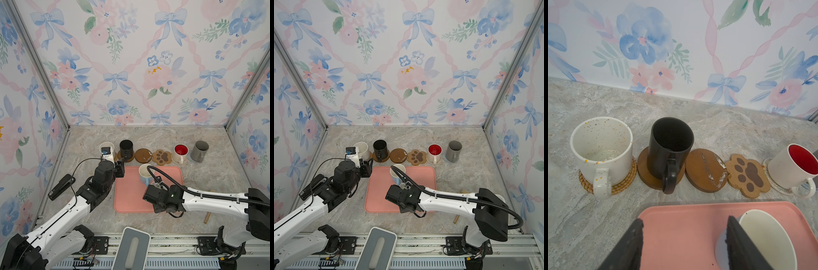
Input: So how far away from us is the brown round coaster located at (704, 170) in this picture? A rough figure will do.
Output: 36 cm
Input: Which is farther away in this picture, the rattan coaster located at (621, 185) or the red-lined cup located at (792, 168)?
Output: the red-lined cup
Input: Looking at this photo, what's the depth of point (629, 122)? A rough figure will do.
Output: 41 cm
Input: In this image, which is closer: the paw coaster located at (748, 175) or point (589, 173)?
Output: point (589, 173)
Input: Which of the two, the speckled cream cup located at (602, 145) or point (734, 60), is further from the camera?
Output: point (734, 60)
